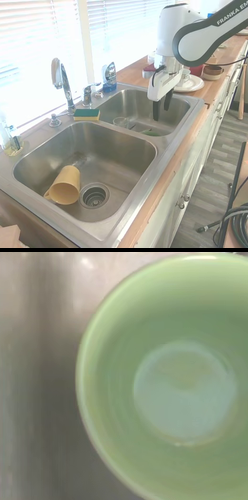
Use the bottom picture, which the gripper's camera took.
the green bowl located at <212, 387> camera distance: 40.2 cm
line length the green bowl located at <212, 387> to the point at <47, 337>: 12.0 cm
3D distance between the point at <222, 440> and the point at <177, 485>: 6.6 cm
distance from camera to the point at <210, 465>: 37.1 cm
the point at <241, 484> distance from viewpoint: 34.6 cm
